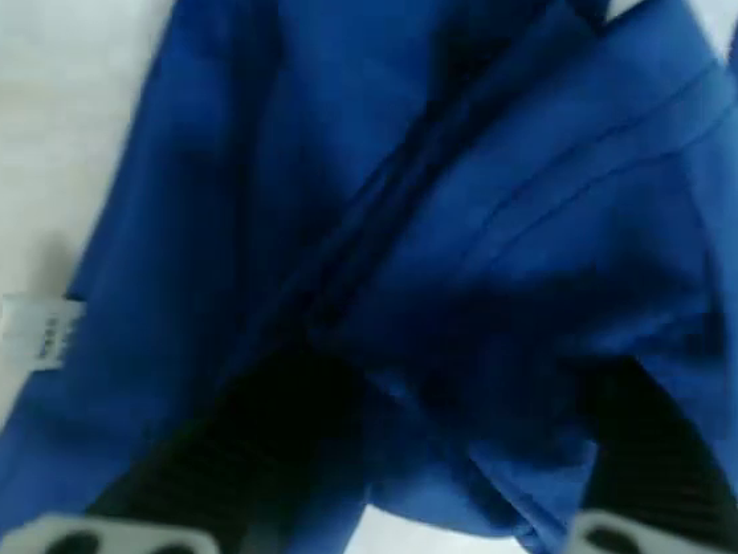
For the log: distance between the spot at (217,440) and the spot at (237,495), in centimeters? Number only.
1.4
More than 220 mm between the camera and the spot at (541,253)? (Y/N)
N
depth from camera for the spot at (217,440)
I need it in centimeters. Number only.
10.0
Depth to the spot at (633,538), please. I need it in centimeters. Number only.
7.4
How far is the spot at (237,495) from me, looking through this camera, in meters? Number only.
0.088
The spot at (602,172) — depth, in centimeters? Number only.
11.8
